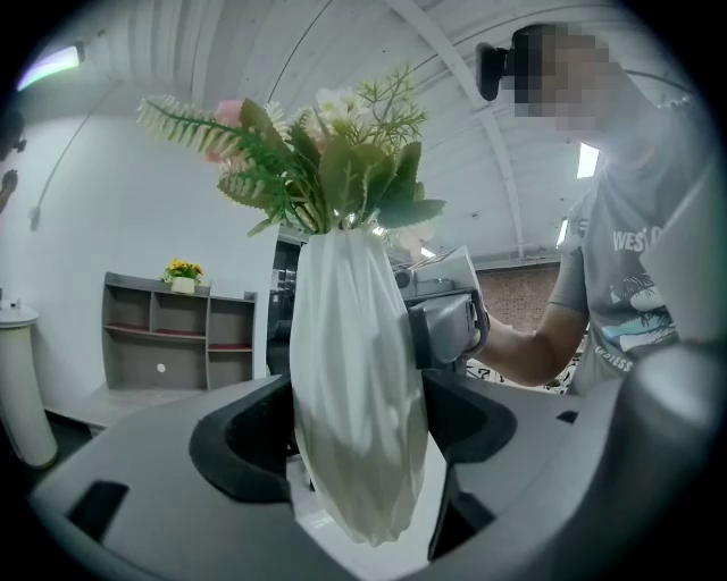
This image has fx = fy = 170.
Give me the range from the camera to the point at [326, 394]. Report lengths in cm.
about 6.1 cm
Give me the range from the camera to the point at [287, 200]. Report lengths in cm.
about 7.8 cm
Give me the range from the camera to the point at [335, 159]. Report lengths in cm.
about 6.4 cm
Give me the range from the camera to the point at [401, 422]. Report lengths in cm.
about 6.2 cm
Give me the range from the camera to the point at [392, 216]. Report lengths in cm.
about 8.3 cm
